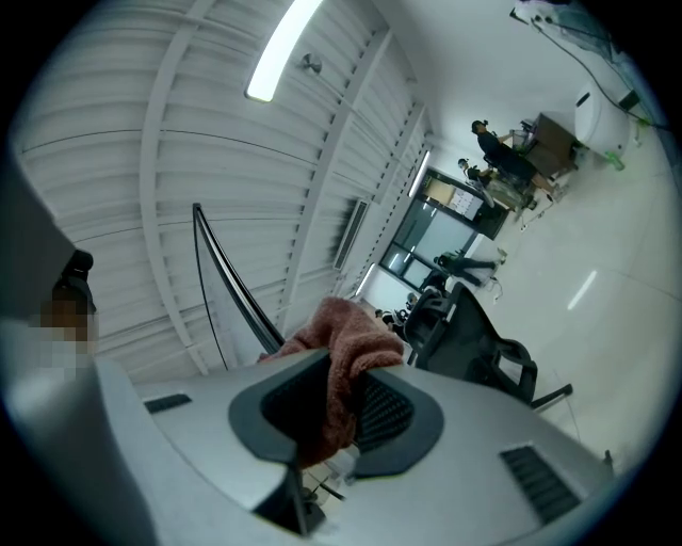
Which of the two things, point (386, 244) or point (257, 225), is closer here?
point (257, 225)

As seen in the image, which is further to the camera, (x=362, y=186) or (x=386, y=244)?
(x=386, y=244)

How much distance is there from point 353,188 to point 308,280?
1912mm

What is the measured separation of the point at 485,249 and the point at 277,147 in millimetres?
3759

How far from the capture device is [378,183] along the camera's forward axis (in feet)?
9.847

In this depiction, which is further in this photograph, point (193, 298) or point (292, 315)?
point (292, 315)

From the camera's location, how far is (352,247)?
114.12 inches

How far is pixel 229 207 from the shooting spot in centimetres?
128.9

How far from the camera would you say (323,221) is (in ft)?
8.116

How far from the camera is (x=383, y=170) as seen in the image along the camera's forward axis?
2.811 m

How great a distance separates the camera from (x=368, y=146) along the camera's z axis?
2.125 meters

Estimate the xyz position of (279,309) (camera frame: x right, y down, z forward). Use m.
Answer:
(-1.136, 0.724, 2.963)

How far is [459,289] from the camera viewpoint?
64.1cm

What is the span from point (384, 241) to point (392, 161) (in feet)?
8.191

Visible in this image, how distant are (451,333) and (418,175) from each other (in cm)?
377.6

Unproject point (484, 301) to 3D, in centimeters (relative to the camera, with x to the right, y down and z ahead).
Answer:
(252.3, 50.2, 220.3)

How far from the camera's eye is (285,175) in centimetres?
152.7

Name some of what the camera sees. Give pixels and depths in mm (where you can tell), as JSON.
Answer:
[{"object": "office chair", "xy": [480, 342], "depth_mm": 583}, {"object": "cloth", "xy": [346, 332]}]
